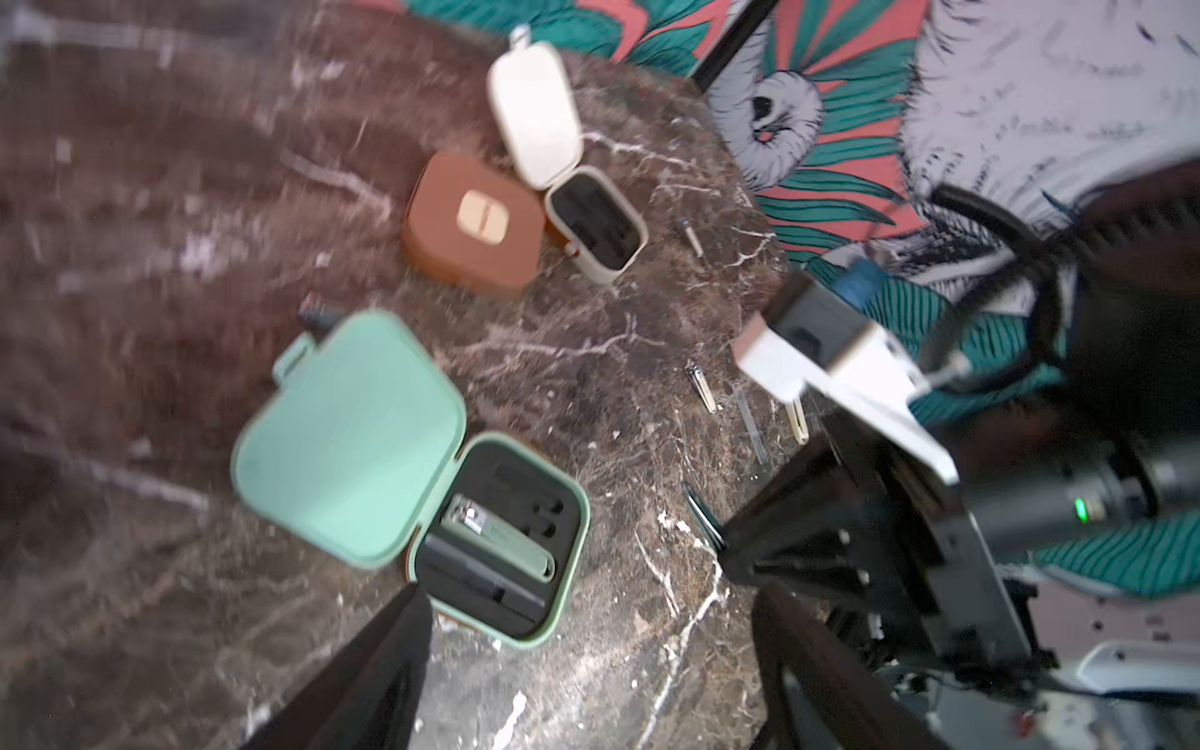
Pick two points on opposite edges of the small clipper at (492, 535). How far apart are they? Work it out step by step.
Actual size ≈ 8.8 cm
Edge pixels: (448, 508), (554, 573)
Size in pixels = sqrt((554 - 448)^2 + (573 - 508)^2) = 124 px
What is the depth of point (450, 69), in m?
0.433
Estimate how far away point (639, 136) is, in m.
0.578
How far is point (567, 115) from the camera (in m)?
0.434
